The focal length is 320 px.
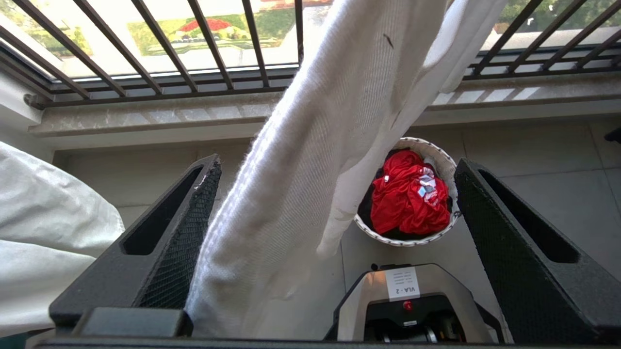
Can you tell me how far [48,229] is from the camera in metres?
0.642

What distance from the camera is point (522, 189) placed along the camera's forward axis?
168.4 centimetres

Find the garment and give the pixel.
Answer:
(301, 170)

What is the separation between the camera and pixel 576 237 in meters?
1.610

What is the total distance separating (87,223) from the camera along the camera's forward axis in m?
0.780

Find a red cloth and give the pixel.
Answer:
[410,198]

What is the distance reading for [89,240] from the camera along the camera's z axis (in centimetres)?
75.4

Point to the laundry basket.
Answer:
(407, 237)

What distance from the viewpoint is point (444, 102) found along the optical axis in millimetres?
1410

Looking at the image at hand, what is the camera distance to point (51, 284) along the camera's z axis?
0.557 metres
